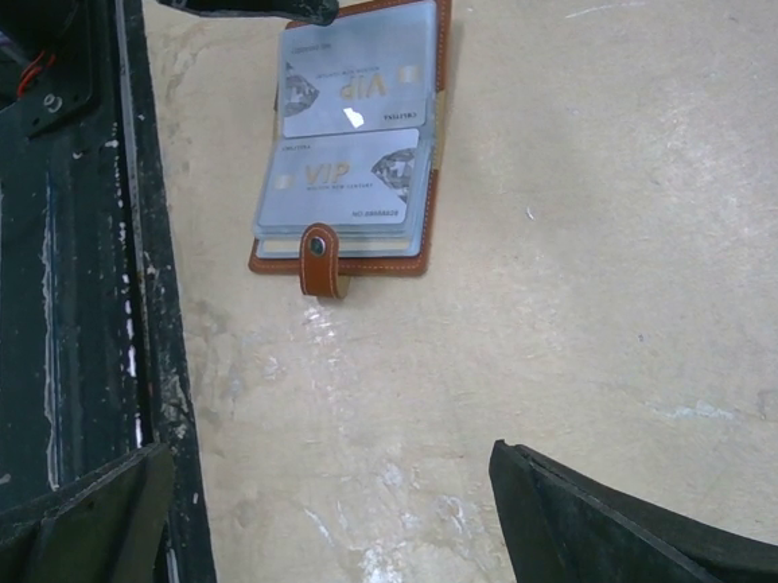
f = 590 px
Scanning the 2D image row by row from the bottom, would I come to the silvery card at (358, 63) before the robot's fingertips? no
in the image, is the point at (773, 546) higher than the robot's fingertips no
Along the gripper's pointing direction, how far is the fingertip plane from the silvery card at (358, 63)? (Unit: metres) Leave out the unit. 0.249
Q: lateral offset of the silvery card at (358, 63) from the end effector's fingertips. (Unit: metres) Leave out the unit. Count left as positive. -0.017
